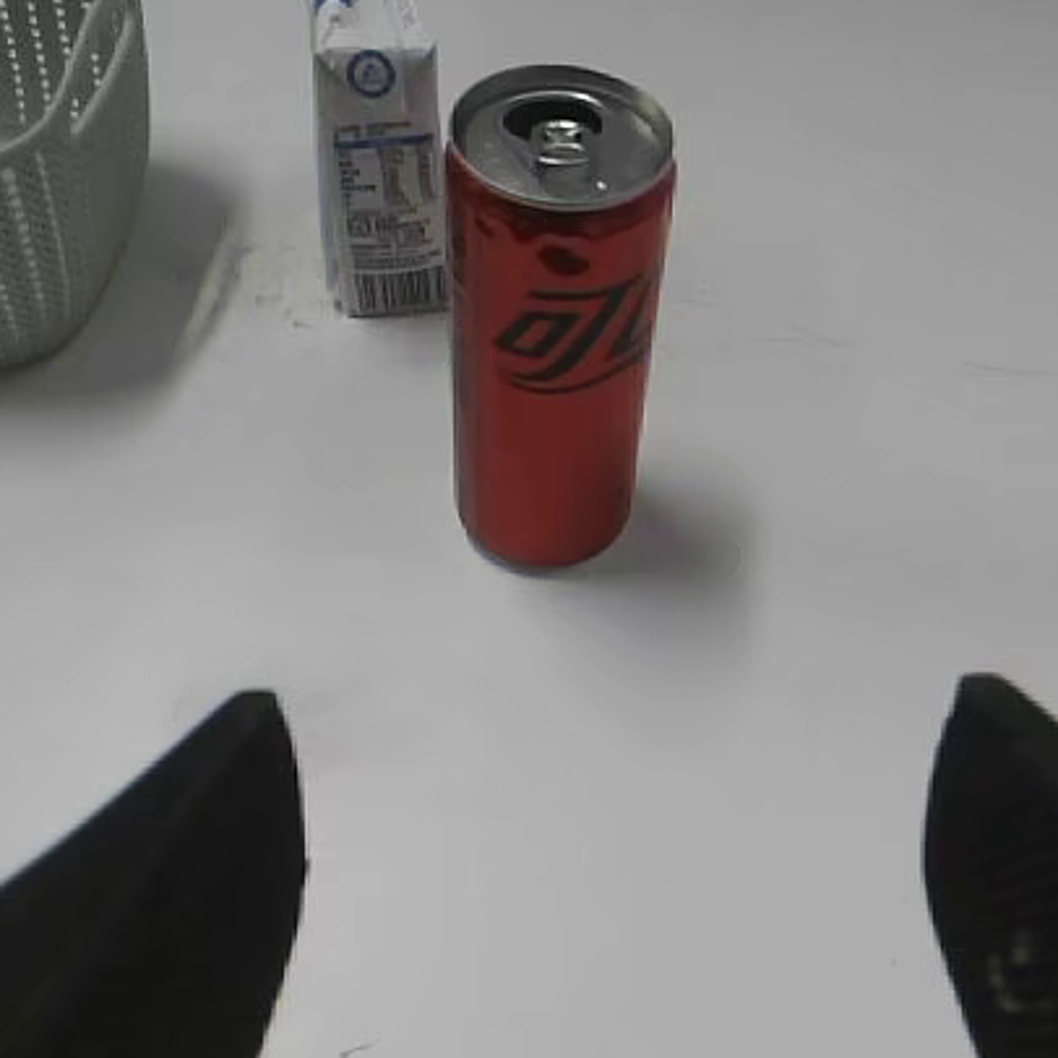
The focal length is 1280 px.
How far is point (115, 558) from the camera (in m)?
0.379
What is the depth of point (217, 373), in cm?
43.3
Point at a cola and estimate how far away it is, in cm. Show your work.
Position in the image: (558, 311)
Opposite edges: (454, 319), (655, 319)
Apparent size = 655 - 454 = 201 px
Actual size ≈ 5.0 cm
Depth = focal length · actual size / apparent size = 1280 · 5.0 / 201 = 31.8 cm
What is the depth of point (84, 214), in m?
0.394
